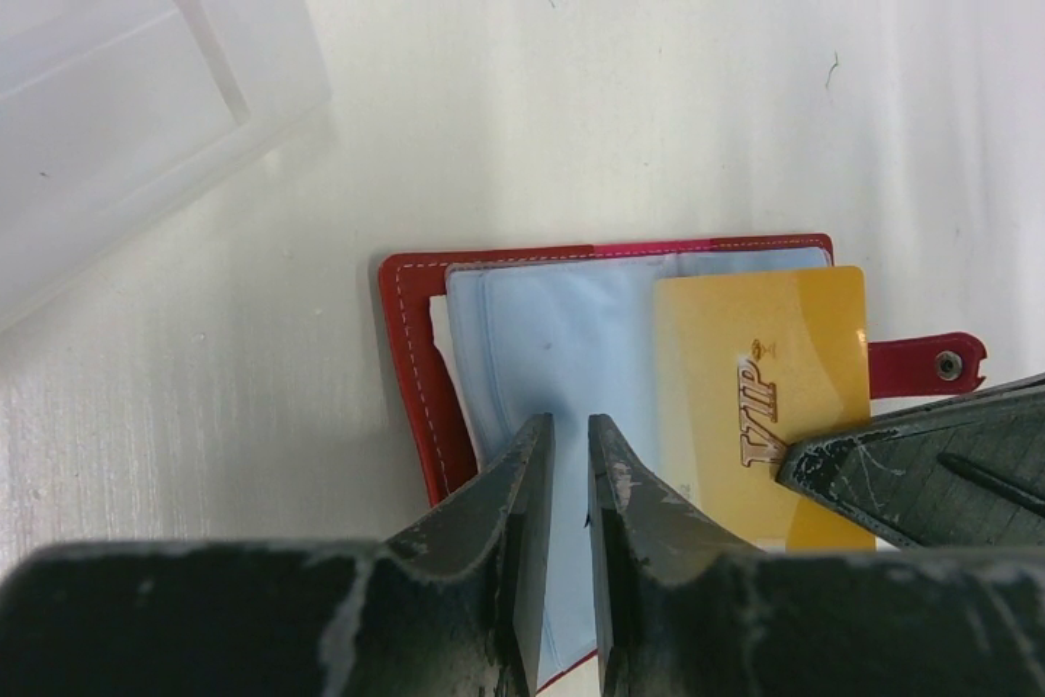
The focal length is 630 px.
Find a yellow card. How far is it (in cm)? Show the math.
Location: (758, 333)
Edge pixels: (659, 415), (868, 407)
Size in pixels = sqrt((868 - 659)^2 + (415 - 407)^2) = 209 px
Real size ≈ 5.5 cm
Depth = focal length * real size / size in pixels = 630 * 5.5 / 209 = 16.6 cm
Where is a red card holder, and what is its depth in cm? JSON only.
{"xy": [904, 362], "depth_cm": 20.1}
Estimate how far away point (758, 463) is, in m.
0.167
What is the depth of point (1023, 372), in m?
0.312
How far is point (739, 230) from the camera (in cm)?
20.0
